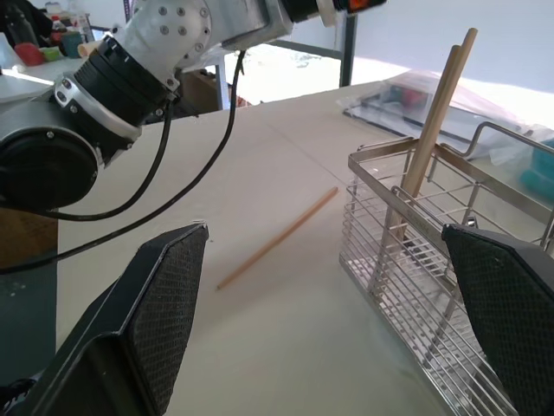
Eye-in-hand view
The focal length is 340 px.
(1) what's the real distance the point at (x=519, y=387) to the point at (x=432, y=338)
Roughly is fine.
Solution: 242 mm
(2) Looking at this photo, would you say the point at (x=432, y=338) is nearer to the camera than the point at (x=519, y=387)?
Solution: no
(3) which of the point at (x=175, y=16) and the point at (x=176, y=238) does the camera see from farther away
Solution: the point at (x=175, y=16)
(4) Tell me: the point at (x=28, y=178) or the point at (x=505, y=361), which is nearer the camera?
Solution: the point at (x=505, y=361)
(5) How far into the scene is the point at (x=29, y=176), counting from the camera? Roughly is fine.
Solution: 215 mm
(6) distance from the point at (x=505, y=361) to the point at (x=176, y=238)? Roughly is fine.
Solution: 78 mm
